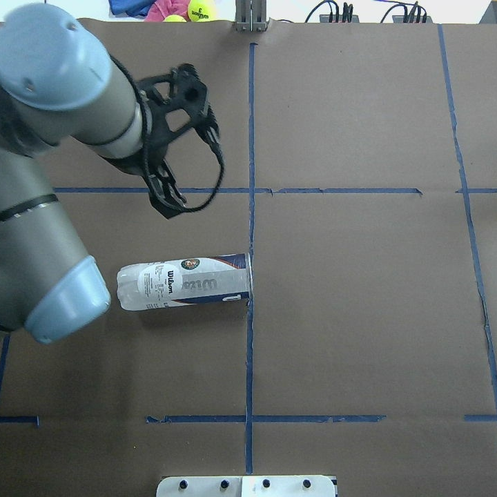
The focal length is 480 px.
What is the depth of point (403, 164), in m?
0.923
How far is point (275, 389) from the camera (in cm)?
76.9
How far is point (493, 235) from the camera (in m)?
0.866
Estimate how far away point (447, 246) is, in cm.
86.0
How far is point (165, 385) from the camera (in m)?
0.771
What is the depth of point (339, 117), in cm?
95.6
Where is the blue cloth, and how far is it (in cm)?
(138, 8), 116.8 cm
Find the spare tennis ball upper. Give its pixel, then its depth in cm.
(198, 10), 112.2 cm
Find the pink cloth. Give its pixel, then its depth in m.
(161, 9), 1.158 m
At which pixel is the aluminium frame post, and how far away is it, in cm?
(250, 15), 99.0 cm
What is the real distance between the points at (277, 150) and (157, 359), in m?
0.447
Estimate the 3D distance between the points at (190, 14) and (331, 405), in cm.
92.7
